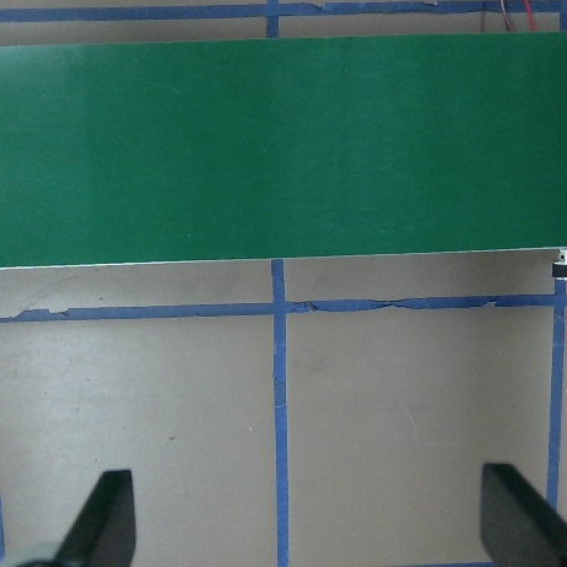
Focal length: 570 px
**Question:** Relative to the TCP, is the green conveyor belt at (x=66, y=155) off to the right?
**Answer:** no

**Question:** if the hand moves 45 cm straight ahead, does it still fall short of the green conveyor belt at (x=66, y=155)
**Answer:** no

